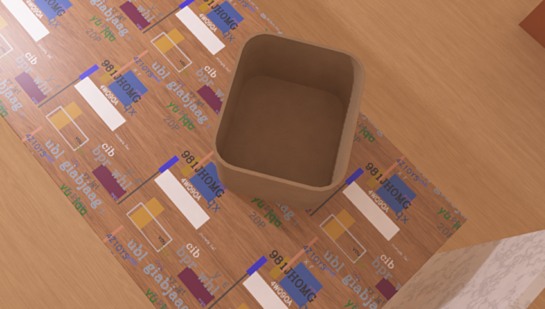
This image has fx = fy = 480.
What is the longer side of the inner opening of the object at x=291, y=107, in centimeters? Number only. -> 29.7
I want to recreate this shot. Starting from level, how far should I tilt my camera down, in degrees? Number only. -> 73
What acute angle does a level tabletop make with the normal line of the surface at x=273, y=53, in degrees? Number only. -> 0
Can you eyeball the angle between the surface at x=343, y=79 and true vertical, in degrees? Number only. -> 0
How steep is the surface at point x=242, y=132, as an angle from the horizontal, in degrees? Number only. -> 0
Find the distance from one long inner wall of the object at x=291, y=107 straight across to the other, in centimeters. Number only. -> 25.6
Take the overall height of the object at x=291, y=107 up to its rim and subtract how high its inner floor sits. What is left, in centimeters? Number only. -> 19.7
